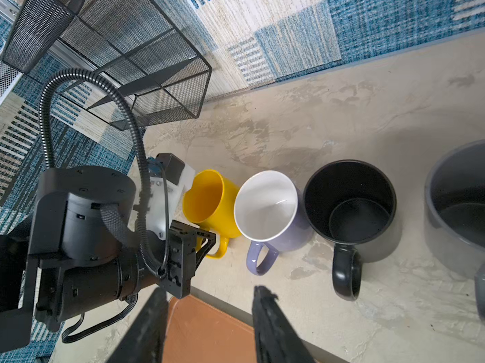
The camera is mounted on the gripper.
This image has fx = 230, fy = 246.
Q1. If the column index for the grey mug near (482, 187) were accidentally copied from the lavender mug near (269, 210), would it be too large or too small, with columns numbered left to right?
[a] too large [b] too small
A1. b

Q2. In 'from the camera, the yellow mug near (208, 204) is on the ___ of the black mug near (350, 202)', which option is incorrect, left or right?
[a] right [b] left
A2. a

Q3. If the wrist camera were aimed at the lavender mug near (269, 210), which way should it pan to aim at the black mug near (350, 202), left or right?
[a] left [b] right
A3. b

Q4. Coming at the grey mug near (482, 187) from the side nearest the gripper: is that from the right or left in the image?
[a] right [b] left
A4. b

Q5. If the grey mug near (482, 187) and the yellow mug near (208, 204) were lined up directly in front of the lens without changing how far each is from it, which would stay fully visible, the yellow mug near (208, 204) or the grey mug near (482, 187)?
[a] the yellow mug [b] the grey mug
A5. b

